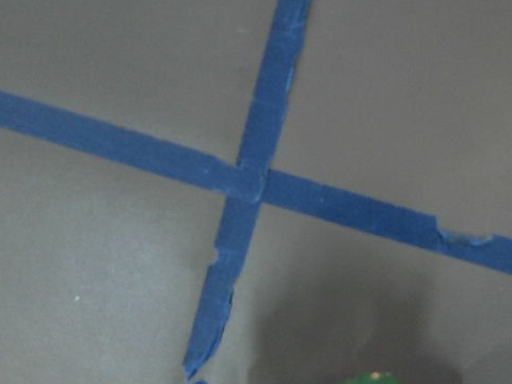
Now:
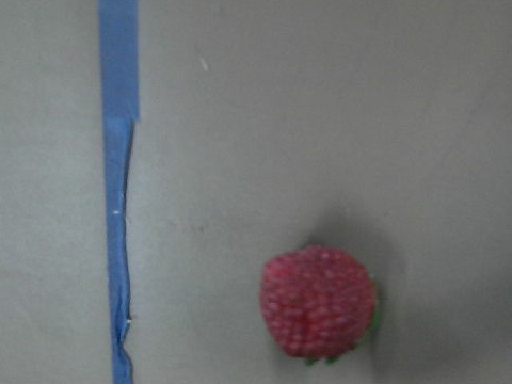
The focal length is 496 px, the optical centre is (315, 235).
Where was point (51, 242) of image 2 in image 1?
out of view
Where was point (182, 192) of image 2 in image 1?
out of view
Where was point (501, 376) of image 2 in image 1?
out of view
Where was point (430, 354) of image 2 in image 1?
out of view
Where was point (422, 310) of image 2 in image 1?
out of view
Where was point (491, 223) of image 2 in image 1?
out of view
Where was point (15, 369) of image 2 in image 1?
out of view
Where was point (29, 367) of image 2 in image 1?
out of view
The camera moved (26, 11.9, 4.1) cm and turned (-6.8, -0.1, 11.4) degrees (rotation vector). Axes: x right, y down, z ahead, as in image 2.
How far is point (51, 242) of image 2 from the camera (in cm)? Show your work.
Same point in image 1: out of view, so can't triangulate
Depth by eye: about 14.8 cm
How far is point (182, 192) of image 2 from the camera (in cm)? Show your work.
Same point in image 1: out of view, so can't triangulate
Depth by eye: about 14.3 cm
